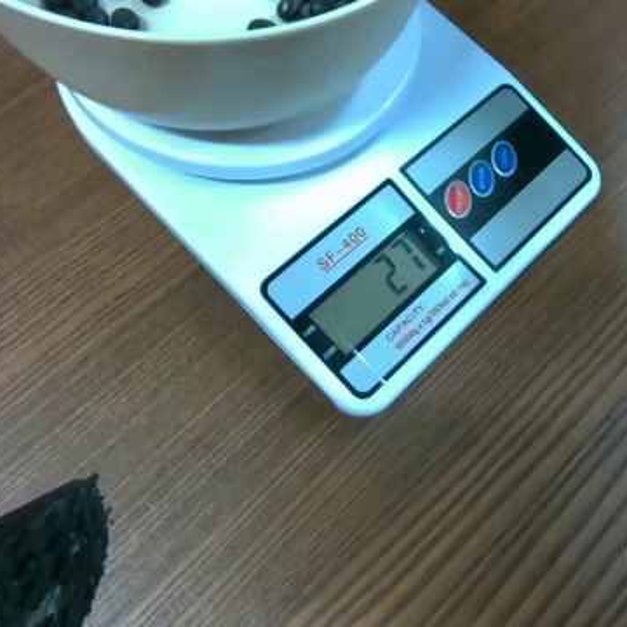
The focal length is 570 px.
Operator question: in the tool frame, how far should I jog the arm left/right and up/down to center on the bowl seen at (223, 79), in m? Go 0.040 metres left and 0.063 metres up.
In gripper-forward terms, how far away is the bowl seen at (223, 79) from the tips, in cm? Something like 8.9 centimetres.
